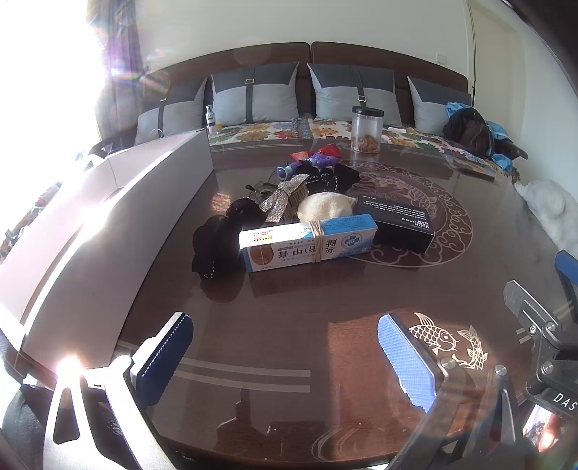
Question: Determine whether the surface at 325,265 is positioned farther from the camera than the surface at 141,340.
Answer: yep

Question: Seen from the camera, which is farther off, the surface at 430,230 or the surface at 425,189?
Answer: the surface at 425,189

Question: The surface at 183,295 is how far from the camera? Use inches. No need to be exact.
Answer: about 9in

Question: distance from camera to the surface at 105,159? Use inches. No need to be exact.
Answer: about 16in

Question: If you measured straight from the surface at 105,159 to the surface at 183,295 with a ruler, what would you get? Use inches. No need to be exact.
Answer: about 20in

